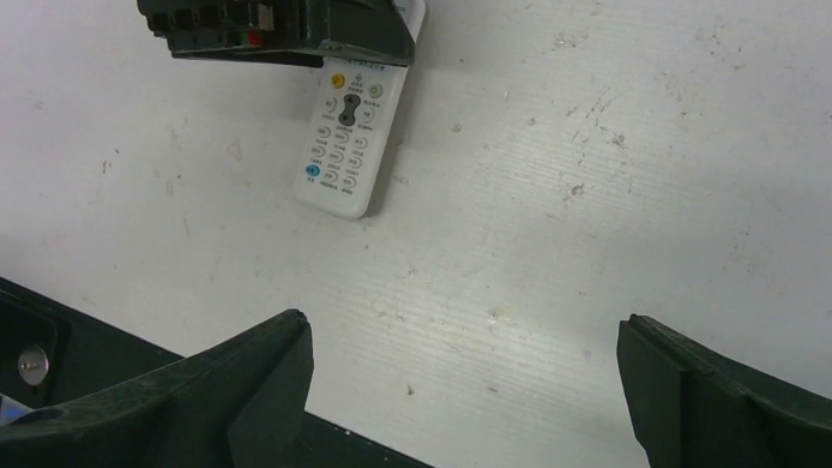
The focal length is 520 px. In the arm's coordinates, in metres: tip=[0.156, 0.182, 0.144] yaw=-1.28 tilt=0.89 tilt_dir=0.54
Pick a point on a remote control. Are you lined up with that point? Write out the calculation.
Remote control: at (360, 85)
Spot straight below the gripper: (543, 285)
Error right in the picture ≈ -0.100 m
Error up in the picture ≈ 0.111 m
Picture right, in the arm's axes = (cos(yaw), sin(yaw)) = (cos(-1.28), sin(-1.28)) = (0.287, -0.958)
Picture up, in the arm's axes = (-sin(yaw), cos(yaw)) = (0.958, 0.287)
Move = error right × picture right + error up × picture up = -0.100 × (0.287, -0.958) + 0.111 × (0.958, 0.287) = (0.078, 0.128) m
New position = tip + move = (0.156, 0.182) + (0.078, 0.128) = (0.234, 0.310) m
Length of the move = √(0.078² + 0.128²) = 0.150 m
Lined up (within 0.02 m)? 0.150 ≥ 0.02, so no
